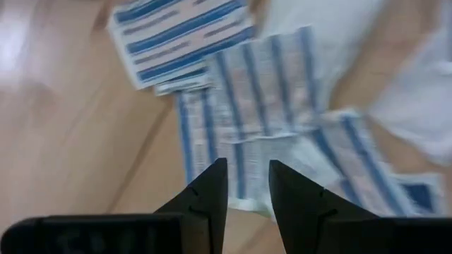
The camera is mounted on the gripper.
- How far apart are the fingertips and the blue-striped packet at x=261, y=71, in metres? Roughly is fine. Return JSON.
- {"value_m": 0.06}
